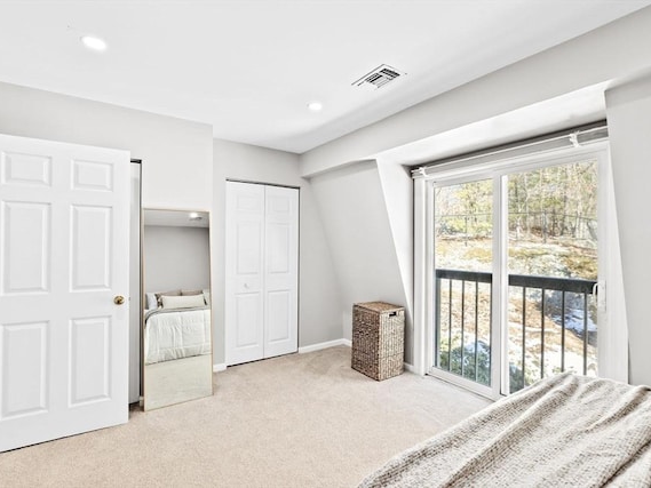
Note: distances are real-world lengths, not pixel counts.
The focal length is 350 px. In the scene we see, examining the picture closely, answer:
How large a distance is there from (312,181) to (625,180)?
119 inches

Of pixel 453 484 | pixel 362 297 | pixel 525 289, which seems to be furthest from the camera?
pixel 362 297

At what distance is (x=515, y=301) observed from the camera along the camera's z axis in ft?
9.29

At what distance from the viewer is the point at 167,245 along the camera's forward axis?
2.99 meters

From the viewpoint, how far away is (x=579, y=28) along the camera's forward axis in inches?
68.3

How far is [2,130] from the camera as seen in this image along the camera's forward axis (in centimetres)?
240

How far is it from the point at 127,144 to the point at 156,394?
2072mm

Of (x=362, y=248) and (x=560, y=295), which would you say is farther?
(x=362, y=248)

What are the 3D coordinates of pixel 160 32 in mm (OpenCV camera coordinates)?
(-880, -1130, 1836)

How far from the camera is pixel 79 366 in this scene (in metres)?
2.41

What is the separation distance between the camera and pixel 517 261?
2.82 metres

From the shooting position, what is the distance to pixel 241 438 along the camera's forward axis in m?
2.36

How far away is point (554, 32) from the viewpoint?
5.84ft

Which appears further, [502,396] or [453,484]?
[502,396]

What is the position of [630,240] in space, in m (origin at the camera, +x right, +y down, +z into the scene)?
(1.56, -0.02, 1.78)

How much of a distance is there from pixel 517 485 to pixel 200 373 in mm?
2656

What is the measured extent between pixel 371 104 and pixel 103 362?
2.79m

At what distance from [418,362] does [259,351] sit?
1.75 metres

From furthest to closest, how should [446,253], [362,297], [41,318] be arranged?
1. [362,297]
2. [446,253]
3. [41,318]

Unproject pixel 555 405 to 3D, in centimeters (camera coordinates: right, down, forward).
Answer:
(95, 66, 143)

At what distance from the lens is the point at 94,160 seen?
2493 mm

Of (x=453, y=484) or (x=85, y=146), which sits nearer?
(x=453, y=484)

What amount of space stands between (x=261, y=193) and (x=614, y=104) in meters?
3.09
